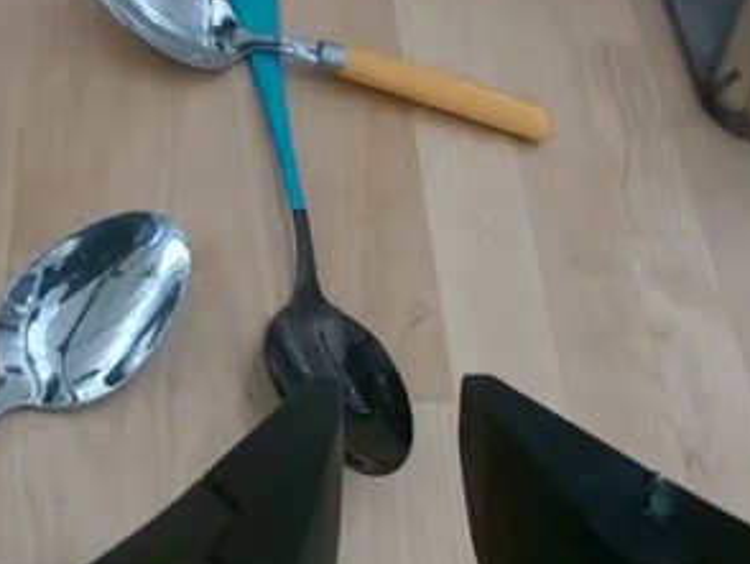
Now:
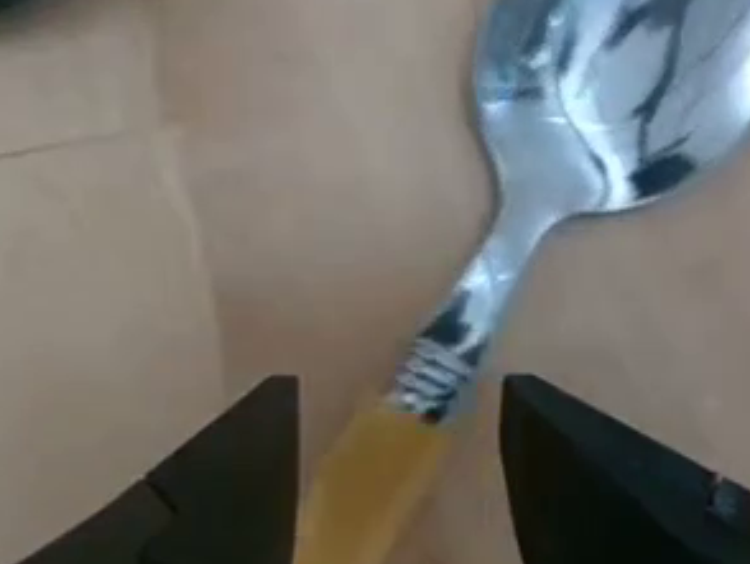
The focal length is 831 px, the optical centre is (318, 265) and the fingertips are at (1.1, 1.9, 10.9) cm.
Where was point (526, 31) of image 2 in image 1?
[19, 292]
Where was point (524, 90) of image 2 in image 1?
[10, 325]
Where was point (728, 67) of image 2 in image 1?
[114, 333]
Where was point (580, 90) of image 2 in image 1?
[37, 329]
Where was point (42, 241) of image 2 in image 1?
out of view
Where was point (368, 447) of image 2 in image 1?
out of view
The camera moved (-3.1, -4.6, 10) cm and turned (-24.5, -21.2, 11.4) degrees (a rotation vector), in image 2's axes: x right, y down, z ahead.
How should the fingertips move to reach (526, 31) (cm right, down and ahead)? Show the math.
Same point in image 1: (19, 292)
Lens distortion: small
Without the rotation = (19, 292) rotated by (24.5, 21.2, -11.4) degrees = (307, -43)
Shift in x = 307 − 526 = -219 px
Pixels from centre = 307 − 318 = -11 px
Depth = (focal length × move right − pixels from centre × move ahead) / shift = (831 × (-3.1) − (-11) × 10) / (-219) = (-2576.1 − (-110)) / (-219) = -2466.1 / (-219) = 11.3 cm
Right of the camera = (x − centre x) × depth / focal length = (526 − 318) × 11.3 / 831 = 2.8 cm
Down from the camera = (y − centre y) × depth / focal length = (31 − 265) × 11.3 / 831 = -3.2 cm
From the fingertips = (right, down, depth) − fingertips = (2.8, -3.2, 11.3) − (1.1, 1.9, 10.9) = (1.7, -5.1, 0.4) cm
Would the fingertips close on that exact spot? no
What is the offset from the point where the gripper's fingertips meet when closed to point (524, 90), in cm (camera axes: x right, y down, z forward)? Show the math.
Same point in image 1: (10, 325)
Lens distortion: small
Without the rotation = (10, 325) rotated by (24.5, 21.2, -11.4) degrees = (307, -7)
Shift in x = 307 − 524 = -217 px
Pixels from centre = 307 − 318 = -11 px
Depth = (focal length × move right − pixels from centre × move ahead) / shift = (831 × (-3.1) − (-11) × 10) / (-217) = (-2576.1 − (-110)) / (-217) = -2466.1 / (-217) = 11.4 cm
Right of the camera = (x − centre x) × depth / focal length = (524 − 318) × 11.4 / 831 = 2.8 cm
Down from the camera = (y − centre y) × depth / focal length = (90 − 265) × 11.4 / 831 = -2.4 cm
From the fingertips = (right, down, depth) − fingertips = (2.8, -2.4, 11.4) − (1.1, 1.9, 10.9) = (1.7, -4.3, 0.5) cm
Would the fingertips close on that exact spot? no
